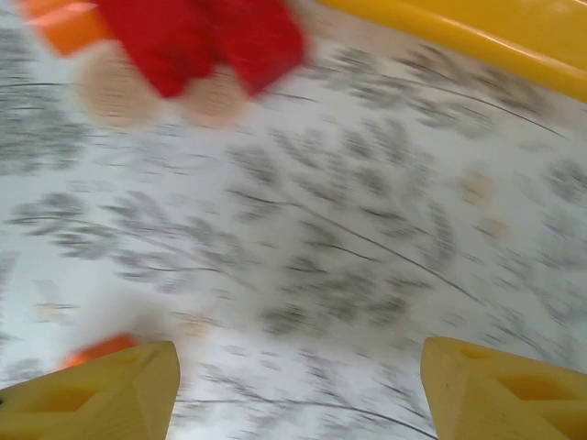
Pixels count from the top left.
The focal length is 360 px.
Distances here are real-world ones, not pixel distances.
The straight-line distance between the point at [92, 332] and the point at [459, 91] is 188 mm.
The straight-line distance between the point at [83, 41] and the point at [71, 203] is 71 mm.
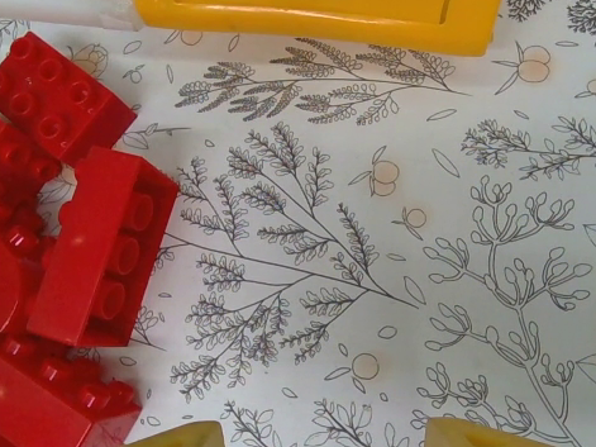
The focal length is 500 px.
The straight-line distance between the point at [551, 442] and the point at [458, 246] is 70 mm.
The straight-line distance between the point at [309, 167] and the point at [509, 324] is 90 mm.
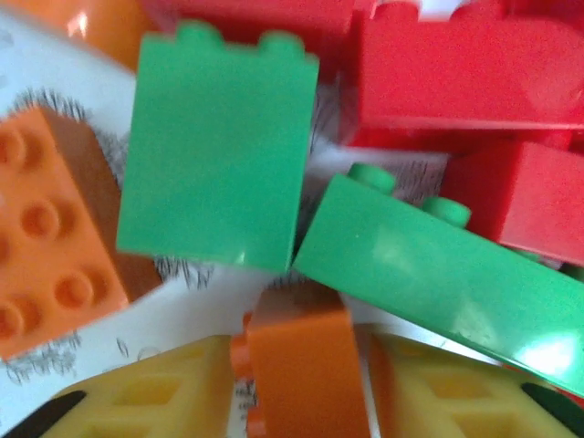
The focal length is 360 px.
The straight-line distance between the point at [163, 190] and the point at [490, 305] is 62 mm.
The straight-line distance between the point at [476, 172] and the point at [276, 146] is 44 mm.
